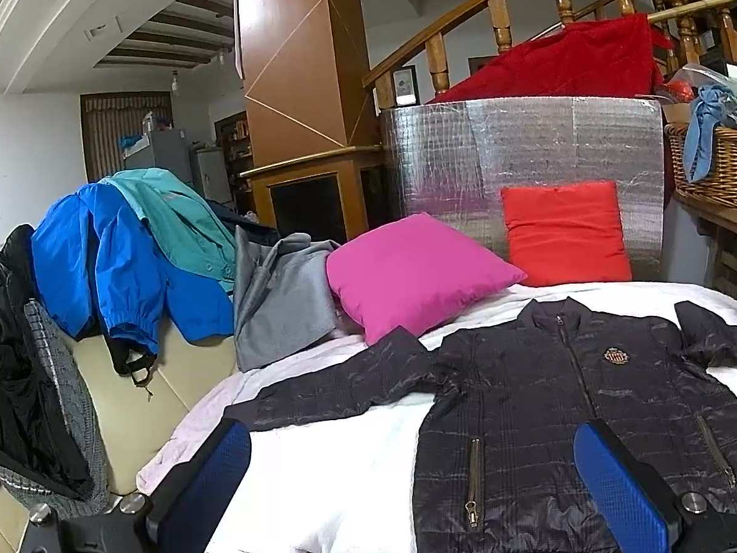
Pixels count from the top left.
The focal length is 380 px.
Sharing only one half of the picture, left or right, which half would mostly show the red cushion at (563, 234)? right
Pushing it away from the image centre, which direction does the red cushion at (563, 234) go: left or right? right
